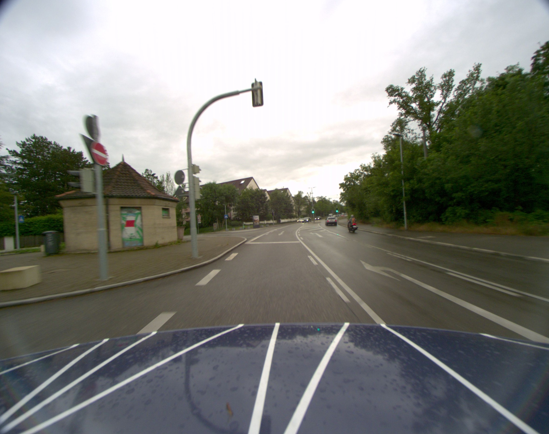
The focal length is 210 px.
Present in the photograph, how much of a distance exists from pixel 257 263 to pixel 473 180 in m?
15.9

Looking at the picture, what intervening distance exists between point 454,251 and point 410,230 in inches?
355

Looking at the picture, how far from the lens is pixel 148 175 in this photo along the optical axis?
37087 millimetres

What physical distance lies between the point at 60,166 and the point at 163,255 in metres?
34.6

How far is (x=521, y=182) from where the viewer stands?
46.1 ft

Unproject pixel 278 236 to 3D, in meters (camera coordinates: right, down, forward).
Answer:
(0.40, 1.77, 18.76)

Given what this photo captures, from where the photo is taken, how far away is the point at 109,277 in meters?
6.10

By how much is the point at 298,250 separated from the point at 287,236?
24.4ft

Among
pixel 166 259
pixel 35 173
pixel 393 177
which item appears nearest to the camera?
pixel 166 259

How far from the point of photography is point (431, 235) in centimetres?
1314

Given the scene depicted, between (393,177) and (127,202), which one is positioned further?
(393,177)

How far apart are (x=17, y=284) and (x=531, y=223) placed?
20.1 metres

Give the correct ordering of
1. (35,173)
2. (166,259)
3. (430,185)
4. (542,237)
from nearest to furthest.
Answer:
1. (166,259)
2. (542,237)
3. (430,185)
4. (35,173)

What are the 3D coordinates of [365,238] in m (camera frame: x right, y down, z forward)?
(6.55, 1.56, 14.57)

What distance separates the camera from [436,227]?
49.3 ft

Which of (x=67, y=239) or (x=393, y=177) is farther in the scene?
(x=393, y=177)

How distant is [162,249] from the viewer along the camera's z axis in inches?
433

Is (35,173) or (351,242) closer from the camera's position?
(351,242)

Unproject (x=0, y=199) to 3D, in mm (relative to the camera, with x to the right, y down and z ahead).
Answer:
(-26714, -1655, 20496)

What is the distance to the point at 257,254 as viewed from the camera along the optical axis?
31.2 feet

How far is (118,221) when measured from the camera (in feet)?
31.9

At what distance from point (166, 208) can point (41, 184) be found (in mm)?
32980

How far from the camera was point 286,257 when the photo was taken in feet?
28.3
